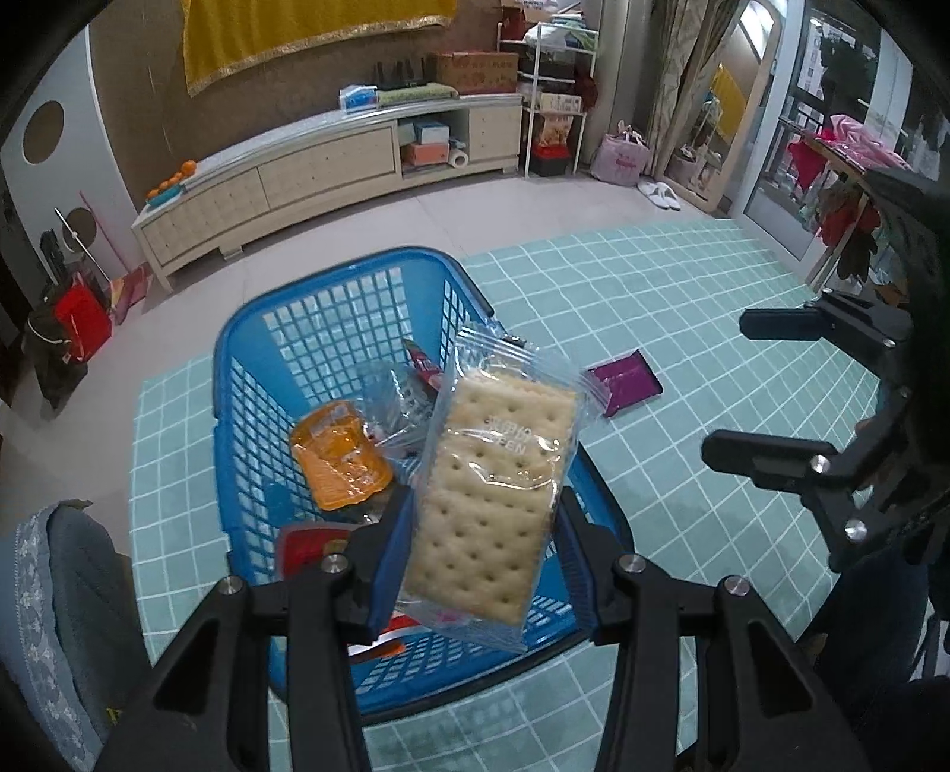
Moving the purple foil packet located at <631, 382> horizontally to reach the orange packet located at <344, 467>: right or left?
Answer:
left
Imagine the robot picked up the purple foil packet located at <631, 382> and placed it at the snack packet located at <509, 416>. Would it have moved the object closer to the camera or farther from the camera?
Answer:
closer
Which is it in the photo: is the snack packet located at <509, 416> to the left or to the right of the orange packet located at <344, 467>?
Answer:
right
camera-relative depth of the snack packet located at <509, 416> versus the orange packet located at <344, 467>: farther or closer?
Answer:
closer
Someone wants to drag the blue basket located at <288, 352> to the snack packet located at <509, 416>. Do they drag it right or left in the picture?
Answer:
right
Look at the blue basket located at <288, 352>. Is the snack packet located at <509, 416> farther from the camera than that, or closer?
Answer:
closer
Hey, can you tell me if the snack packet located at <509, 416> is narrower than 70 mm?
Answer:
Yes.
